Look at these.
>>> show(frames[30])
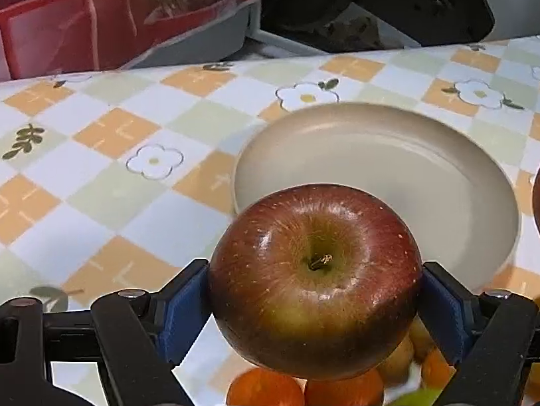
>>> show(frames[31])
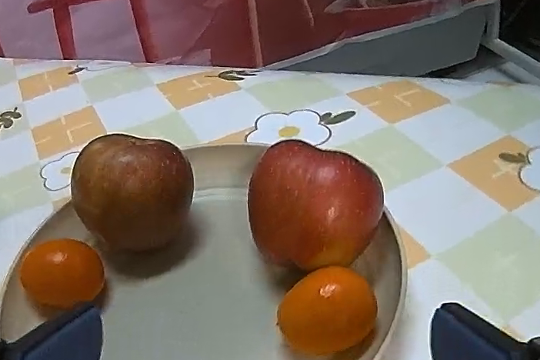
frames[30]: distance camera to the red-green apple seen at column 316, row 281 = 5 in
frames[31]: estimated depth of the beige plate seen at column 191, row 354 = 10 in
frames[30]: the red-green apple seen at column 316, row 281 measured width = 2 in
